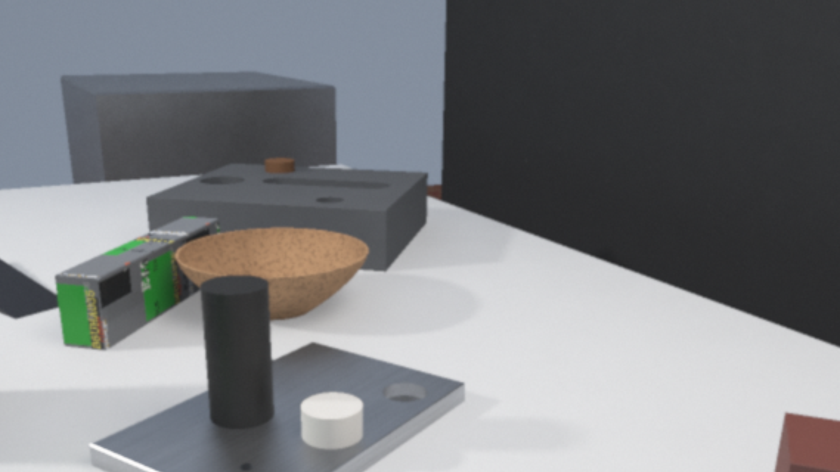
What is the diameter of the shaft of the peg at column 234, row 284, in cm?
3.1
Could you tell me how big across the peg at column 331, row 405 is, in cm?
2.8
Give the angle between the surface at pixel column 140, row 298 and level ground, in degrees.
90
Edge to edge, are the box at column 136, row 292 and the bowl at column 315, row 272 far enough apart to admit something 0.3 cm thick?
Yes.
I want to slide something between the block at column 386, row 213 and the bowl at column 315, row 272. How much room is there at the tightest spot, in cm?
4.1
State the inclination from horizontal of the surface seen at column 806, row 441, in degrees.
0
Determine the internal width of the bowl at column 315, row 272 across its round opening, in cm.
12.5
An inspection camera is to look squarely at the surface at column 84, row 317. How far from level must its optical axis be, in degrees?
0
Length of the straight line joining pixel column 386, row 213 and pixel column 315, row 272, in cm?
8.2
